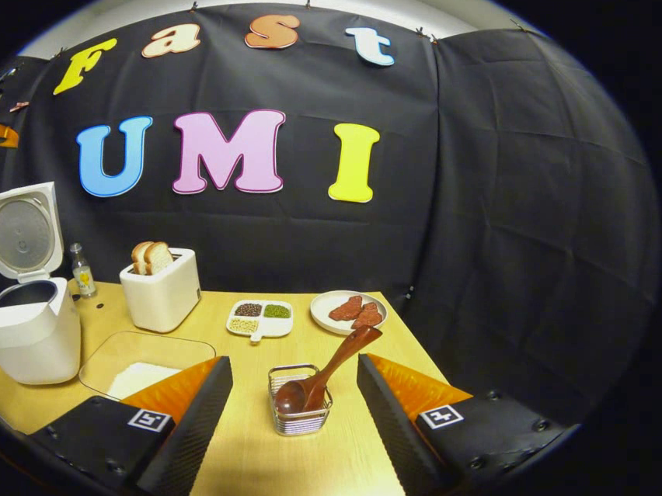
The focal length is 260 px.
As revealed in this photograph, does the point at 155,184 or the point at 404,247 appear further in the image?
the point at 404,247

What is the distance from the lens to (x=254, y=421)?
268 mm

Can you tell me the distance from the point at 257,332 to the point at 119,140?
0.79 metres

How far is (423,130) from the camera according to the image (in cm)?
80.3

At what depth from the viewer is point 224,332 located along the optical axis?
488mm

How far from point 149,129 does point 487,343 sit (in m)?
1.38

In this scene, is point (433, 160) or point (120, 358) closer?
point (120, 358)

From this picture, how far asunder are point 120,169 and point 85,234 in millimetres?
303

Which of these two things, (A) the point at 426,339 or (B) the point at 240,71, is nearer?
(B) the point at 240,71

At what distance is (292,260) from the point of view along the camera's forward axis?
0.81 meters

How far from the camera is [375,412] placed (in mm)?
96

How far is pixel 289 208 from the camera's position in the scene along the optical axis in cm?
75.0

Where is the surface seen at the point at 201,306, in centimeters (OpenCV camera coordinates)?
(-34.3, 18.1, 58.2)

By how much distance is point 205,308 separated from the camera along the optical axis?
1.878 feet

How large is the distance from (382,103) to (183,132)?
26.62 inches

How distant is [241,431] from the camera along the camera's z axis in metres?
0.24

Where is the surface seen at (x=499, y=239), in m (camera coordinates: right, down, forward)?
(0.566, -0.033, 0.674)
